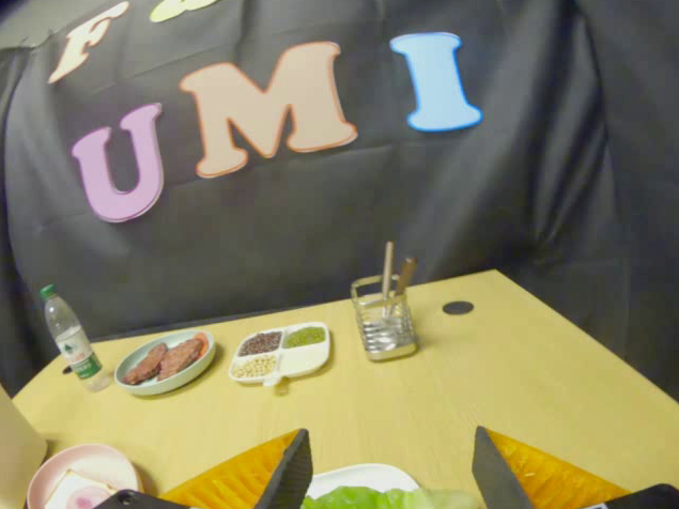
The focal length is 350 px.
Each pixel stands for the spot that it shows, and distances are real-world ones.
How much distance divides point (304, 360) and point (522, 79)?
850 millimetres

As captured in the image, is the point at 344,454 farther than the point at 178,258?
No

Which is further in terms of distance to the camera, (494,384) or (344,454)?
(494,384)

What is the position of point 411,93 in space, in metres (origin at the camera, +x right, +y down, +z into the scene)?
(0.148, -0.441, 0.736)

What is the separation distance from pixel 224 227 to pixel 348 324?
0.425 metres

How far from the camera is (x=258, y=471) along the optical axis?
0.314ft

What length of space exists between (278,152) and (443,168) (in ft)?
1.249

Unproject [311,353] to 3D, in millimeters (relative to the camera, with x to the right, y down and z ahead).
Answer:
(-45, 169, 509)

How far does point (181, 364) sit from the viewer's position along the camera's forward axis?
549mm

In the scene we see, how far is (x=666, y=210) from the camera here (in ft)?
1.802

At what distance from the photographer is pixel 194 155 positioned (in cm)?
77.4

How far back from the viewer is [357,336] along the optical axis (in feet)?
1.847

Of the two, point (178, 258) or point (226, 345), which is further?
point (178, 258)

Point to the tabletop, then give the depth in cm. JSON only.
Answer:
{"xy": [520, 401], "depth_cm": 30.5}

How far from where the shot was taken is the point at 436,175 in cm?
77.7

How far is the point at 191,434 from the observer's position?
369 mm

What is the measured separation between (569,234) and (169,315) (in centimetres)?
109.9

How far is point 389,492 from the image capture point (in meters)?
0.220

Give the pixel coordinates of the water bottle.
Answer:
(72, 339)
